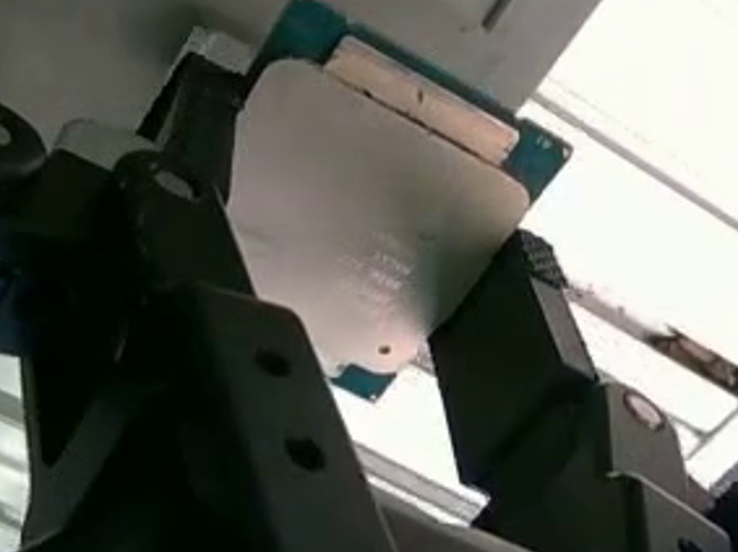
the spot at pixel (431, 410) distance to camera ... 0.298 m.
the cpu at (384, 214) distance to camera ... 0.149 m.
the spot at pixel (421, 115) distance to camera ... 0.143 m.
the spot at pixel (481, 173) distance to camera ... 0.146 m.
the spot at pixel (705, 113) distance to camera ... 0.252 m.
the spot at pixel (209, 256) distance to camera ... 0.102 m.
